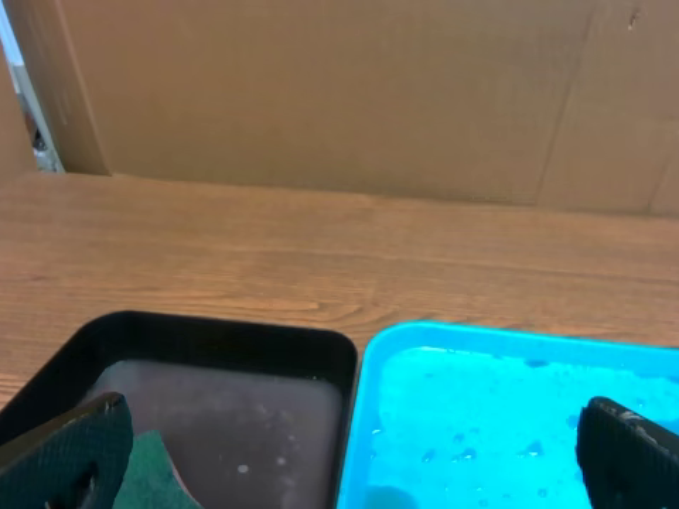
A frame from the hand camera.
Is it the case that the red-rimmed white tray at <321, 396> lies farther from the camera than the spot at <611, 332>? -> no red-rimmed white tray in view
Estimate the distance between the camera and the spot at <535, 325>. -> about 38.4 centimeters
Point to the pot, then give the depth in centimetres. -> not in frame
